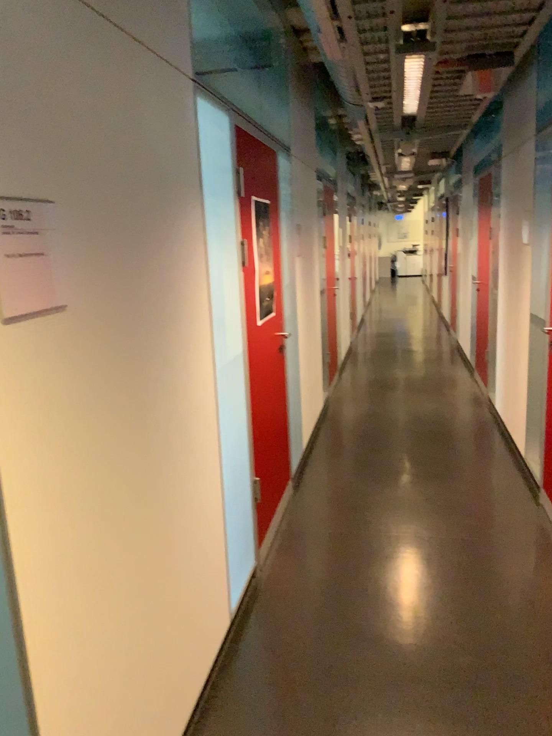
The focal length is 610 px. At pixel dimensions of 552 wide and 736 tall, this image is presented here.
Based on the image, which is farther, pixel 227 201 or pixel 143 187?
pixel 227 201

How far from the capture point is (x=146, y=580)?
1.69 metres

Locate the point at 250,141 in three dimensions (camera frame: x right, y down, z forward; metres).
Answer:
(-0.13, -1.18, 3.28)

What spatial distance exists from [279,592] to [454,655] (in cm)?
82

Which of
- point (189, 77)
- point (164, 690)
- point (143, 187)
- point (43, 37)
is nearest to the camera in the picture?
point (43, 37)

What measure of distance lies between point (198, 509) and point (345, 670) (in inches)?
34.2

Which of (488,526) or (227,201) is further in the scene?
(488,526)

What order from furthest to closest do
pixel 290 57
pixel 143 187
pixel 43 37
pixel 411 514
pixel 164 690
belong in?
pixel 290 57 > pixel 411 514 > pixel 164 690 > pixel 143 187 > pixel 43 37

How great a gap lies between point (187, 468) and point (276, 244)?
1877 mm

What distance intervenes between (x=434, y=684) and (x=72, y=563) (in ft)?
5.00

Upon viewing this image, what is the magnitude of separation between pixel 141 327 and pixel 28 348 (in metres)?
0.54

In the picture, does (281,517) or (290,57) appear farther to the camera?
(290,57)

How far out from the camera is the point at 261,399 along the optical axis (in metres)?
3.28

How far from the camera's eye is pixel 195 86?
7.07 ft

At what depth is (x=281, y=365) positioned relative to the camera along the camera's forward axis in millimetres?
3543

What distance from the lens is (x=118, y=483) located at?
152 centimetres

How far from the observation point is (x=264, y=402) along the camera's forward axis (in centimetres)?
331

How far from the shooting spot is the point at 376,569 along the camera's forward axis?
296 cm

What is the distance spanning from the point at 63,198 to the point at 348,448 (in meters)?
3.62

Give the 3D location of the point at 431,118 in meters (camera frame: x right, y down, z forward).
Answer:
(0.95, -1.47, 3.68)

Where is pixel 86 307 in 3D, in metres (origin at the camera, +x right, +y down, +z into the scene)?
(-0.42, -0.12, 1.36)

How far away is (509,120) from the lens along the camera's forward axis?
4230 millimetres

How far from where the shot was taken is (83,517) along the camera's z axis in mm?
1354
